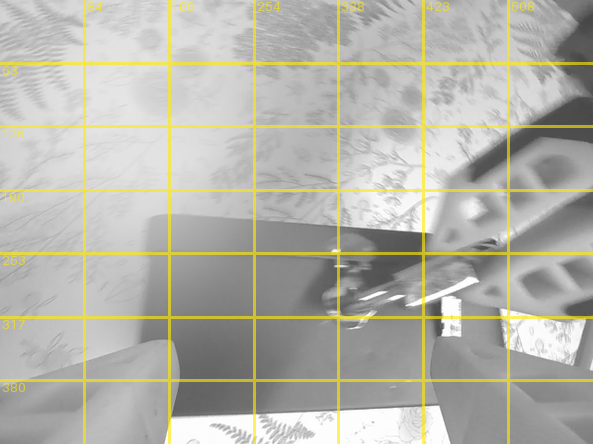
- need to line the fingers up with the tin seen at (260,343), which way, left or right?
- Left.
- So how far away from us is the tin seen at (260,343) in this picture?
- 5.4 inches.
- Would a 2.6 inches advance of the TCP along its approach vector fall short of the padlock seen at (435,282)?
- No.
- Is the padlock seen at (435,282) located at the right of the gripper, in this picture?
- Yes.
